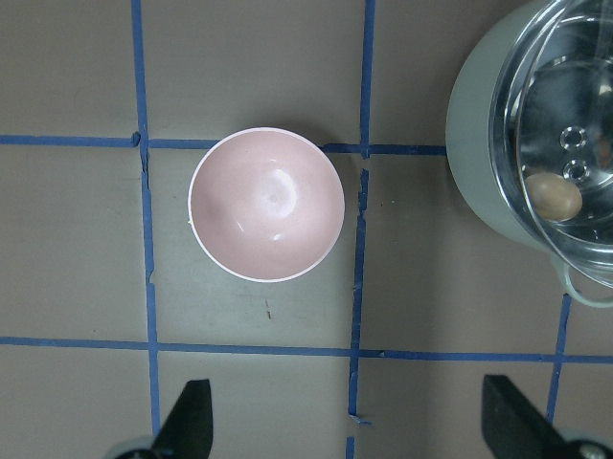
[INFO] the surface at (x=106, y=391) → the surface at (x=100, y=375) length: 2 centimeters
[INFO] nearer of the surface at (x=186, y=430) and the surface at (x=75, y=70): The surface at (x=186, y=430)
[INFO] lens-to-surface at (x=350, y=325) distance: 52 centimeters
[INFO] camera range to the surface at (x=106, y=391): 54 centimeters
